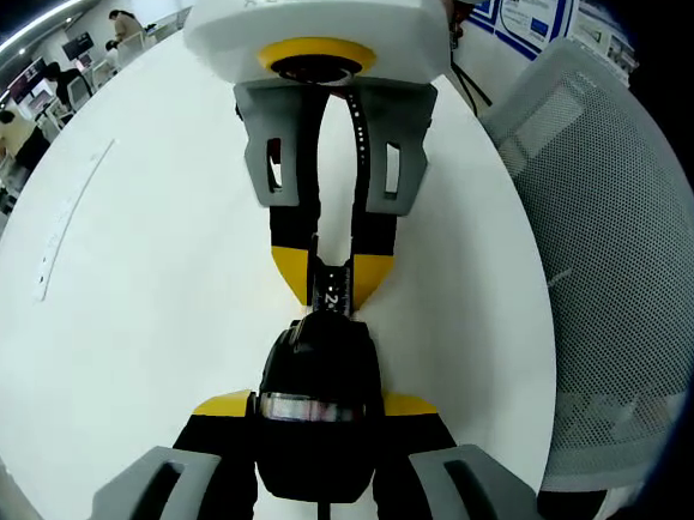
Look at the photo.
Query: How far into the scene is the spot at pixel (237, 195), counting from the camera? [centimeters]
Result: 20.7
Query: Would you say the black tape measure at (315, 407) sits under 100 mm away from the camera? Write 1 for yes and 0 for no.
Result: 1
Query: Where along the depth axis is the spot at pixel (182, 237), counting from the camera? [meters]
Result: 0.189
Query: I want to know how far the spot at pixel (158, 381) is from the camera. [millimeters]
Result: 138
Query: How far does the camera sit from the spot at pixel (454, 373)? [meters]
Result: 0.152
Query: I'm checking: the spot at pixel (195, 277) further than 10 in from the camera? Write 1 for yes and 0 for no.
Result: 0
